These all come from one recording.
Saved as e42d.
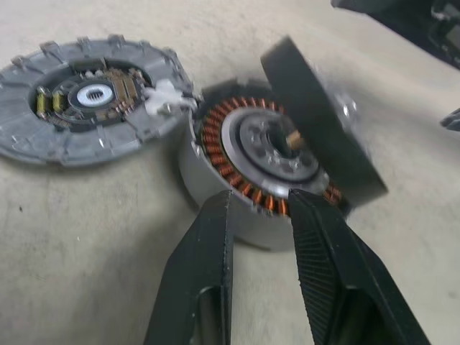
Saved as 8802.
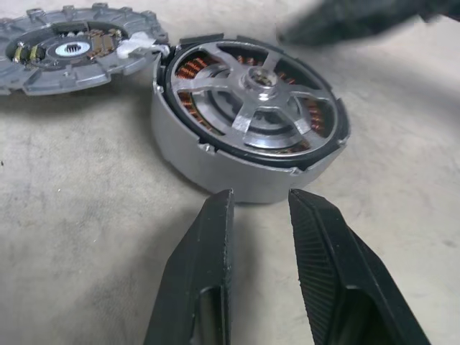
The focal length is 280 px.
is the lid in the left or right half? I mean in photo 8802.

Left

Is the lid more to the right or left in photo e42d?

Right

